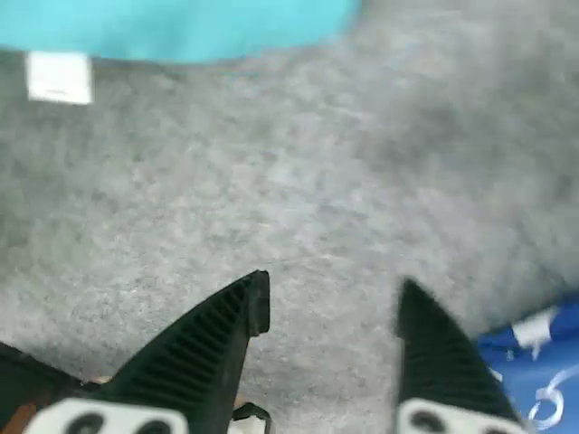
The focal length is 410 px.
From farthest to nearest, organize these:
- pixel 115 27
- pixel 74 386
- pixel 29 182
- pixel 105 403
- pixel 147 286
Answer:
pixel 74 386 > pixel 147 286 > pixel 29 182 > pixel 115 27 > pixel 105 403

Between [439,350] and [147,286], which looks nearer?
[439,350]

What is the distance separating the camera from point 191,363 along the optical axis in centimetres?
9.1

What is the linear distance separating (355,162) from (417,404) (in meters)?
0.110

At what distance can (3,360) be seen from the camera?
23.6 cm

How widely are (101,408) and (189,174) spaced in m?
0.117

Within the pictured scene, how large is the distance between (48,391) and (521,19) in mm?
310

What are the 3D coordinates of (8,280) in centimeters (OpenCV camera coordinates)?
(-15.1, 3.3, 21.2)

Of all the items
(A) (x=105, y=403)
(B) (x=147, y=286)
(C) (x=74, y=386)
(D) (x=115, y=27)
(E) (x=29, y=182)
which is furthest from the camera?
(C) (x=74, y=386)

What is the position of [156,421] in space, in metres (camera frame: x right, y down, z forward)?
(-0.025, 0.036, 0.072)

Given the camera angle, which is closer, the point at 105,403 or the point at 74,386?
the point at 105,403

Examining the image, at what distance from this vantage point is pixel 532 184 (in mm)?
171

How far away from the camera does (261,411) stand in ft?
0.834

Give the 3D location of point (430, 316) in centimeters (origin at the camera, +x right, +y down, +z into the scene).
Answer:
(3.4, 2.6, 10.6)

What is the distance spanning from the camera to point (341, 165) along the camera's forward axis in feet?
0.561

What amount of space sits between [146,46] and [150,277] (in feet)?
0.360

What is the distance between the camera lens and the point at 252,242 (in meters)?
0.192

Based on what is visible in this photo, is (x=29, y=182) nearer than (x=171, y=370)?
No

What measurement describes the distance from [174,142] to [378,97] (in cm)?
8.4

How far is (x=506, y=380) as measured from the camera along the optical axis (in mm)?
205

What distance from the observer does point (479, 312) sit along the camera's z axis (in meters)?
0.207

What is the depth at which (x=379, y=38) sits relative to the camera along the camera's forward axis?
14.6 cm

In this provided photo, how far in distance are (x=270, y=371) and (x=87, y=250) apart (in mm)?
119
